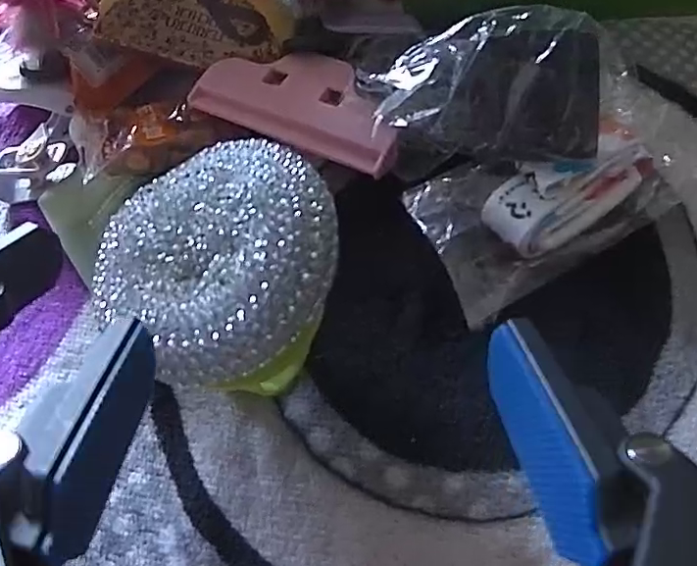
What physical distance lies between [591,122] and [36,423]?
0.616 feet

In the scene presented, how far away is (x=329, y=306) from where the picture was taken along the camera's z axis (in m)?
0.213

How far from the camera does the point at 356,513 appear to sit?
175mm

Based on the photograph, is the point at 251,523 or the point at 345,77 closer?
the point at 251,523

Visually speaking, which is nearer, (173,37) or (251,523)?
(251,523)

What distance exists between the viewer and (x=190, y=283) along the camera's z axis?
0.157 m

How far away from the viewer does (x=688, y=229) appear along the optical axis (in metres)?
0.196

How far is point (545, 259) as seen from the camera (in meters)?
0.199

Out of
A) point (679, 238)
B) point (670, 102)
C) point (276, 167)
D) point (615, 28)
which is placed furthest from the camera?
point (615, 28)

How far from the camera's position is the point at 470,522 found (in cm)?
16.6

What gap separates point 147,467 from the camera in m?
0.194

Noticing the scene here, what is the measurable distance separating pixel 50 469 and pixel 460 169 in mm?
184

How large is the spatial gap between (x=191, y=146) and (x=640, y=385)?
0.199 metres

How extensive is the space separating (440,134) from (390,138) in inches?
1.40

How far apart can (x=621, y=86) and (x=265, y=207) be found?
0.129 metres

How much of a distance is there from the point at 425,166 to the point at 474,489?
111mm

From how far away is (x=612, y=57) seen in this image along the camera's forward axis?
18.1 cm

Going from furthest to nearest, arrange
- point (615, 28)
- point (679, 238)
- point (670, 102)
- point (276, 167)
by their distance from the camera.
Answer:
1. point (615, 28)
2. point (670, 102)
3. point (679, 238)
4. point (276, 167)

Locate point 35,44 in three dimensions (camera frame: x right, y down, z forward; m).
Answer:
(-0.149, -0.108, 0.241)

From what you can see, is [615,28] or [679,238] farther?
[615,28]

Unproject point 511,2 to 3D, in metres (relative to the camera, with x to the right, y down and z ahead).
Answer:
(0.079, -0.130, 0.255)

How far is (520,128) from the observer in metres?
0.194

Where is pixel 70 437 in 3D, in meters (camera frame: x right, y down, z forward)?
(-0.039, 0.023, 0.077)
